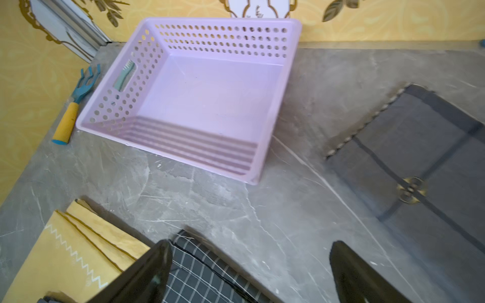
Give the fingertip-relative position of the basket located at (194,108), gripper frame. No need to be exact. -> left 4 inches, up 0 inches, forward 12 inches
Where along the depth axis is the grey cloth located at (423,141), counting from the camera? No need to be exact. -> 10 inches
which way to nudge the arm for the grey cloth located at (423,141), left or right -> right
